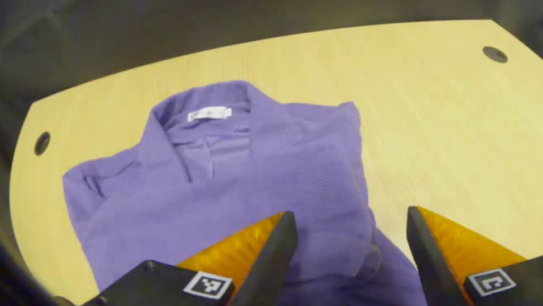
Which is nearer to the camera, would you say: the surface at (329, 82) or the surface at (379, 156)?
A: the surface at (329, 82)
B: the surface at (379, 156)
B: the surface at (379, 156)
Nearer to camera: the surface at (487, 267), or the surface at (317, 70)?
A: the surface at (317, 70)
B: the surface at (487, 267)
B: the surface at (487, 267)
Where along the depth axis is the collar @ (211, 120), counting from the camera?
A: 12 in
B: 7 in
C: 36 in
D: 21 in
A: 12 in
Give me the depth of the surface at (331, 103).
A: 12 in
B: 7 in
A: 12 in
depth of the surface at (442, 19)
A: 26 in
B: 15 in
B: 15 in
